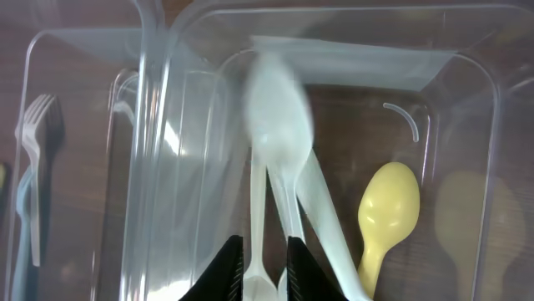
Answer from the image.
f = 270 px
The blurred spoon located at column 279, row 113 sits 0.103 m from the gripper's fingertips.
